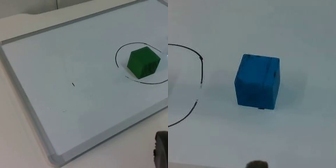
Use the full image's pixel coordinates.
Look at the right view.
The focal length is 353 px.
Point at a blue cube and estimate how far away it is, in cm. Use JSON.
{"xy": [258, 81], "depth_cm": 43.2}
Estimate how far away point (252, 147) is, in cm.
43.0
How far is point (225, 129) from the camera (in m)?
0.446
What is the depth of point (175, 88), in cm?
49.1
